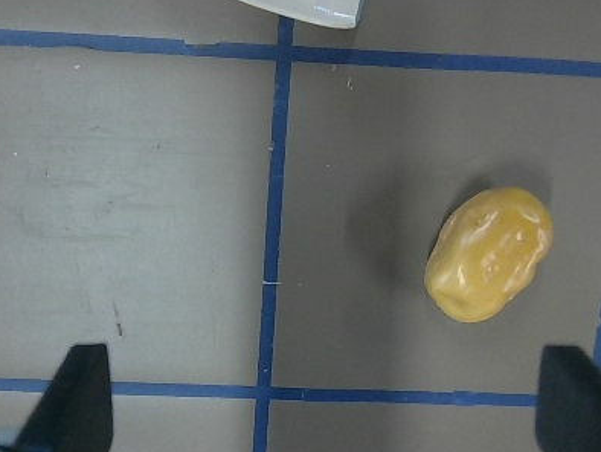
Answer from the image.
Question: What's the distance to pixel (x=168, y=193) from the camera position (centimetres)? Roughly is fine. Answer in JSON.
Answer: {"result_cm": 46}

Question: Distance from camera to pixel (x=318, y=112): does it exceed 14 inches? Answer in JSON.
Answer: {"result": true}

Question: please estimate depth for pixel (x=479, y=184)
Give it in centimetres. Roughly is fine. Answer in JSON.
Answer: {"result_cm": 48}

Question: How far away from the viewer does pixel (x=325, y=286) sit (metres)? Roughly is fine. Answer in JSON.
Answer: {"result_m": 0.48}

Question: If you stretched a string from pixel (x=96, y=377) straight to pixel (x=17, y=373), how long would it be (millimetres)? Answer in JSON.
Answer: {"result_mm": 380}

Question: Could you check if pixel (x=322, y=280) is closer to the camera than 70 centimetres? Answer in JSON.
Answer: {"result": true}

